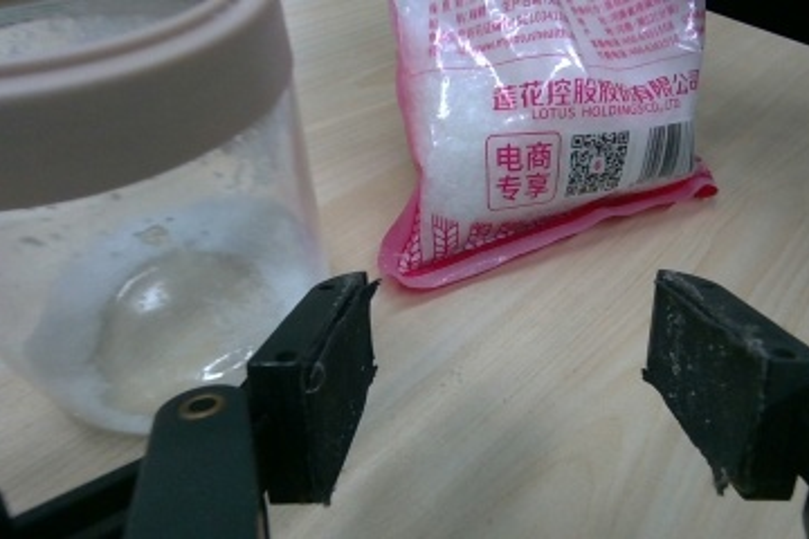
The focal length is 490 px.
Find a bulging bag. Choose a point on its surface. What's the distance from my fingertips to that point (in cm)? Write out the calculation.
Where the fingertips would meet: pixel (518, 297), depth ≈ 11.2 cm
Bulging bag: pixel (549, 84), depth ≈ 16.0 cm
Forward = object depth - fingertip depth = 16.0 - 11.2 = 4.8 cm
Right of the fingertips ≈ 1.5 cm
Down from the fingertips ≈ -6.8 cm
Distance = sqrt(forward^2 + right^2 + down^2) = sqrt(4.8^2 + 1.5^2 + (-6.8)^2) = 8.5 cm
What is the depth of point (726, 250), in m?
0.187
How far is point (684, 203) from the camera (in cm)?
20.5
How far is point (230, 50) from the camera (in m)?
0.073
